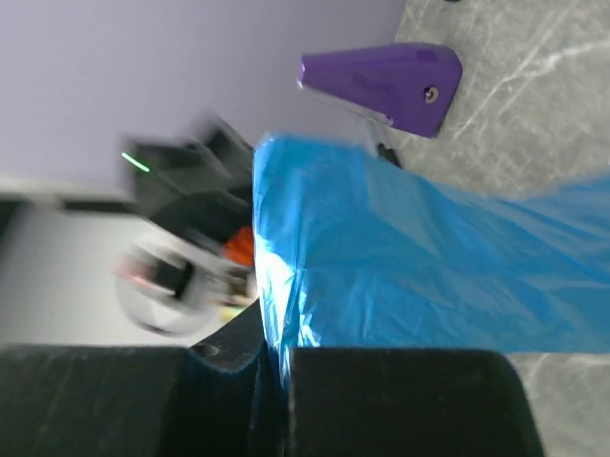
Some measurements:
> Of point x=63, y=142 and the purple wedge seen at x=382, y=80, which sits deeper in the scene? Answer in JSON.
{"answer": "point x=63, y=142"}
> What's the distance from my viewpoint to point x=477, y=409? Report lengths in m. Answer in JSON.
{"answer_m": 0.030}
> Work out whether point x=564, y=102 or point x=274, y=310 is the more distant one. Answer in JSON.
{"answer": "point x=564, y=102"}
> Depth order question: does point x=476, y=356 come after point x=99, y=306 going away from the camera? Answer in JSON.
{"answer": false}
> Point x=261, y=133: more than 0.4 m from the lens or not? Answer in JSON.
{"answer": true}
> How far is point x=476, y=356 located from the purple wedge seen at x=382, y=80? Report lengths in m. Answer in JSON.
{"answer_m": 0.517}
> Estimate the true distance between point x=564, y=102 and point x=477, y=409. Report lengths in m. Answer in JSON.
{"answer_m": 0.394}
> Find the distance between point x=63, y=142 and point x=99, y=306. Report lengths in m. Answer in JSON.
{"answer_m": 1.931}
